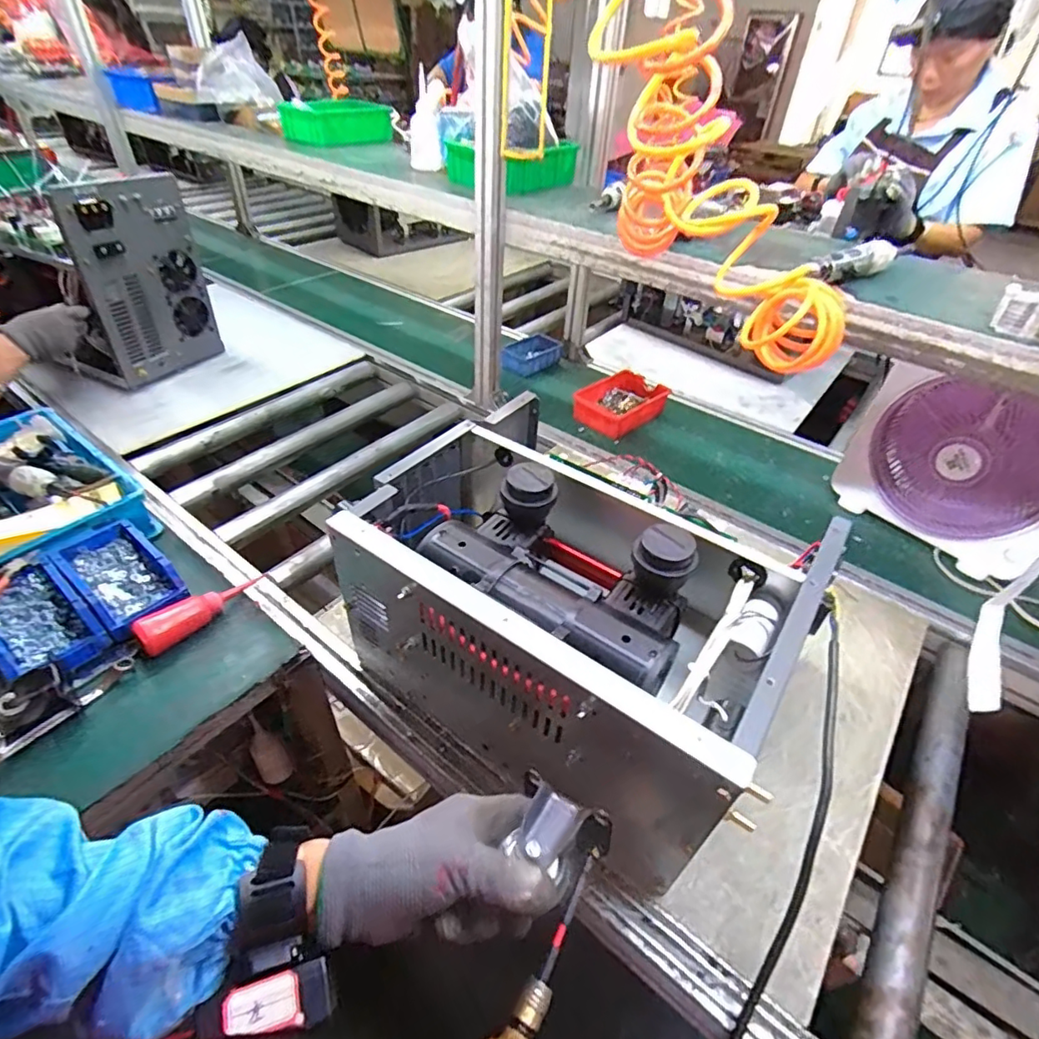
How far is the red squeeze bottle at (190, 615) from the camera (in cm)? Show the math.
Opposite edges: (136, 639), (266, 574)
Actual span ≈ 19.7 cm
Span in pixels = √((266 − 136)² + (639 − 574)²) = 145 px
Focal length ≈ 560 px
Distance from the camera = focal length × actual span ÷ span in pixels = 560 × 19.7 ÷ 145 = 76.1 cm
